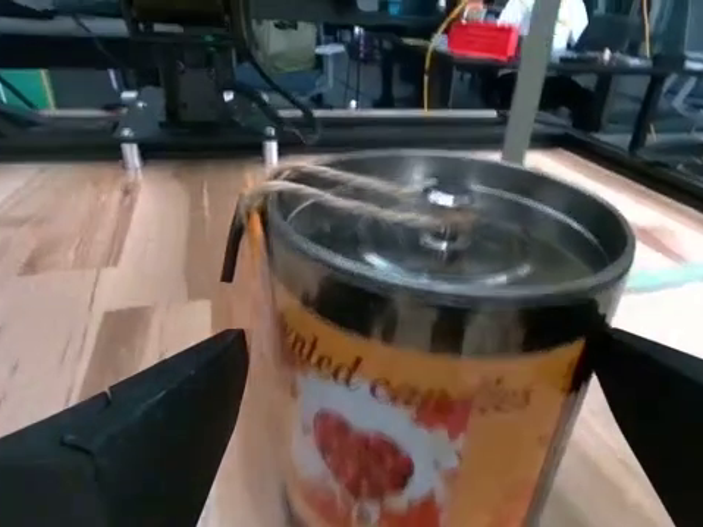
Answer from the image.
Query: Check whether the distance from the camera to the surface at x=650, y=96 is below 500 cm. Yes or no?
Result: yes
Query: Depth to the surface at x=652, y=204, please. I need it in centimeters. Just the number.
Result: 35.8
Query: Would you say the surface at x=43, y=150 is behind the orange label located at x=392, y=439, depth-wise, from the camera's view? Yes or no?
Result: yes
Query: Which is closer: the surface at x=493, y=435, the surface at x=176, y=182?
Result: surface at x=493, y=435
